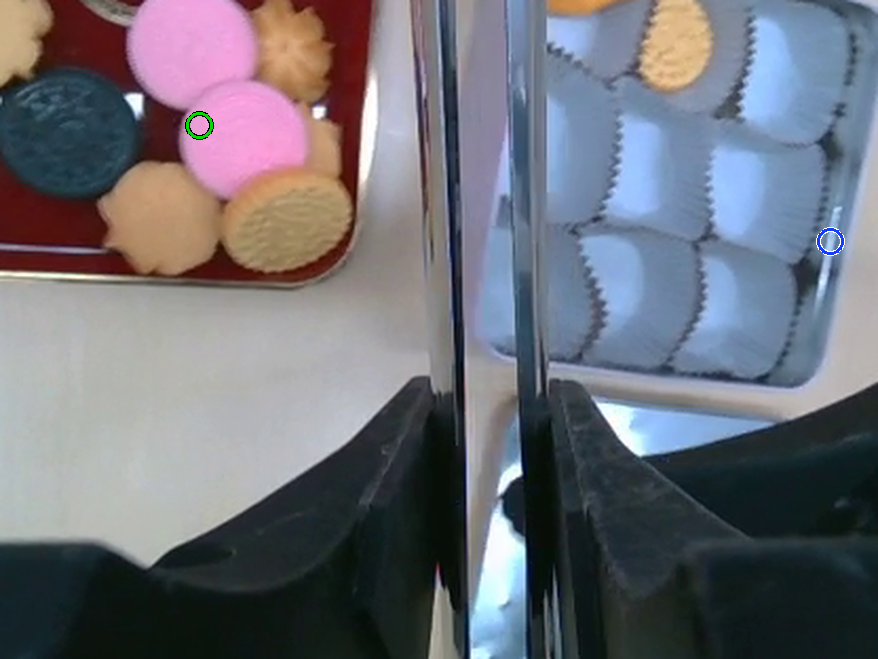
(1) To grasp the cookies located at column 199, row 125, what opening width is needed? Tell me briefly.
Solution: 4.4 cm, roughly.
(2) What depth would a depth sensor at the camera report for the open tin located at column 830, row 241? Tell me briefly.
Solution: Roughly 39.7 cm from the viewpoint.
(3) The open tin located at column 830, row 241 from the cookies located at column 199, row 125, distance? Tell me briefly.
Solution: Close to 28.5 cm.
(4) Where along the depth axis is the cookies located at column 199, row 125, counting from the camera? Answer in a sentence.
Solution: It's roughly 29.0 cm from the lens.
